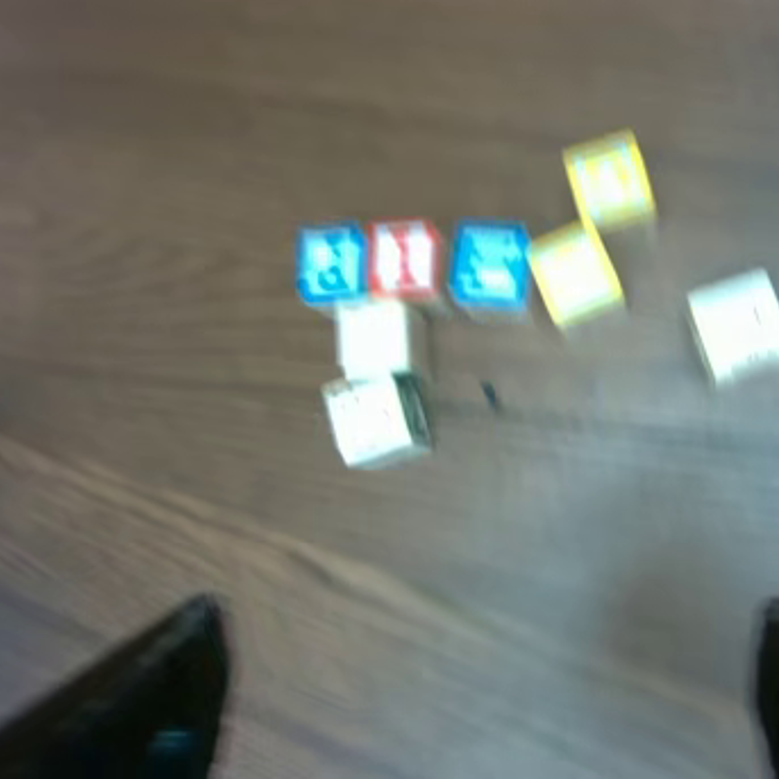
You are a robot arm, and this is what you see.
* **the red-sided cube at [407, 246] distance (gripper tips):** 9 in
* **end effector lateral offset to the block at [739, 328]:** 4 in to the right
* **the block at [739, 328] axial distance ahead of gripper:** 7 in
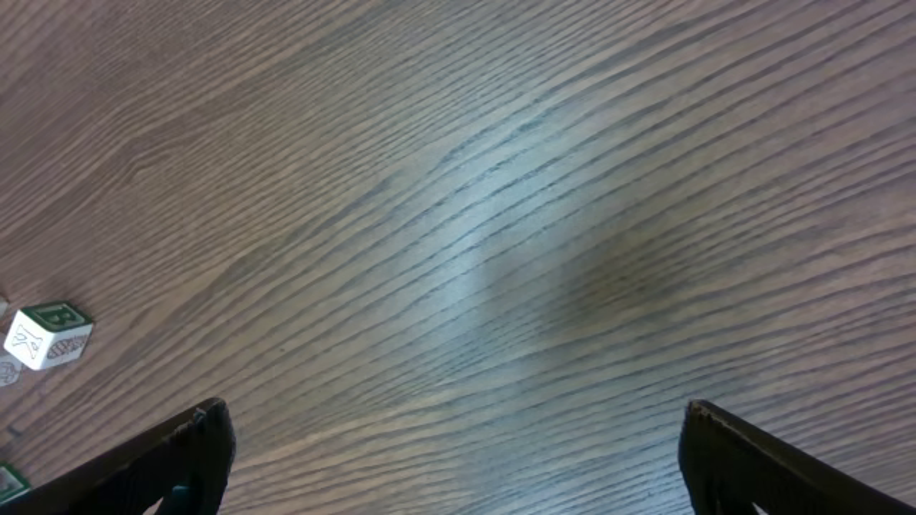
* **the block at [52, 328] distance (gripper tips):** 13 in
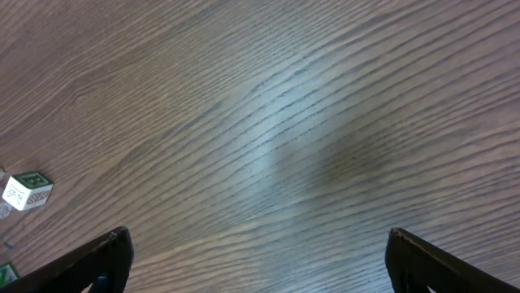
* **the block at [29, 186] distance (gripper tips):** 13 in
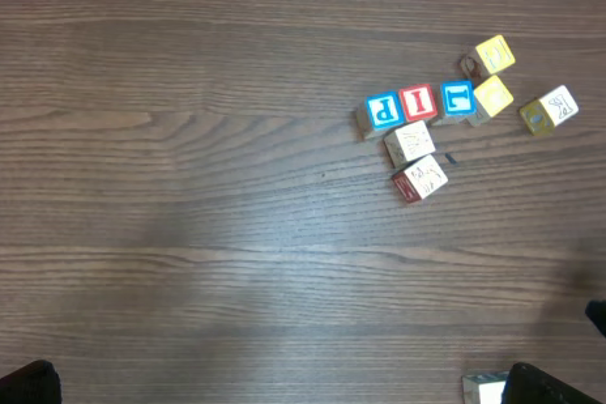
* **the pale wooden block at [483, 386] distance (gripper tips):** 14 in
